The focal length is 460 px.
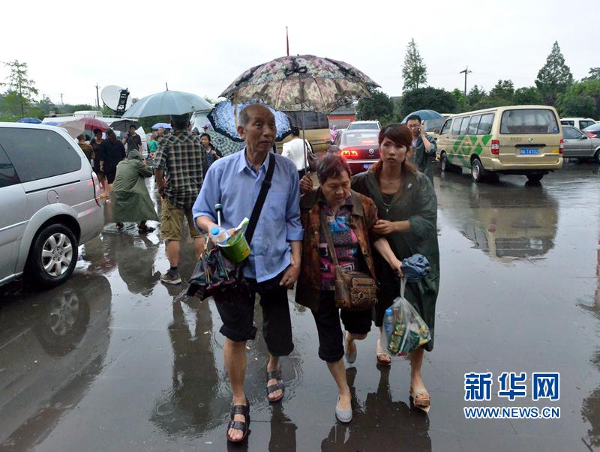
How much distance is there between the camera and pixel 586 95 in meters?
47.8

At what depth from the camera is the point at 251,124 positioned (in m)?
2.53

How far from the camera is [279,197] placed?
2.62m

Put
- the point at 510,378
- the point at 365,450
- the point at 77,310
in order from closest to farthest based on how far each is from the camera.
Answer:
the point at 365,450
the point at 510,378
the point at 77,310

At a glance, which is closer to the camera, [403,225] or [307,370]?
[403,225]

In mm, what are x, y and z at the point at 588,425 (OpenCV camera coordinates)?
(1645, 1138, 2646)

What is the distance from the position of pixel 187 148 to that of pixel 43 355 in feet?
7.81

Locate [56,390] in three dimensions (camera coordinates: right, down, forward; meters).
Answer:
(-1.65, 1.12, 3.15)

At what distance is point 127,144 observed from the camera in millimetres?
11164

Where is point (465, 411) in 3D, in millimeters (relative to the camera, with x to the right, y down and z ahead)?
(1003, 1128, 2812)

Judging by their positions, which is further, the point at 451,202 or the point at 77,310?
the point at 451,202

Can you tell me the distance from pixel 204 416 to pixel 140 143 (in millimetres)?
11442

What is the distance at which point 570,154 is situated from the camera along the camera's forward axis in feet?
54.3

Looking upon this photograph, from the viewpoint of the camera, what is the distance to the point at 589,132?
17.0 meters

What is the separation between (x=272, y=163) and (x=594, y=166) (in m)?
17.5

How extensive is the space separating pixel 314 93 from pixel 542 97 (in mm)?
65722

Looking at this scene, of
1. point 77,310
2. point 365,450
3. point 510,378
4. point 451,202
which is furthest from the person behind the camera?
point 451,202

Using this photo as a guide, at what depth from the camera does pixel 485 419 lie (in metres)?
2.74

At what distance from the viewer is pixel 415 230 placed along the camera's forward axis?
8.87ft

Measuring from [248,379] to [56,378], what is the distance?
1379 mm

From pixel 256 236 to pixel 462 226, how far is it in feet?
18.9

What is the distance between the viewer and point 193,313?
441 centimetres

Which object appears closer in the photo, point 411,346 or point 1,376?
point 411,346
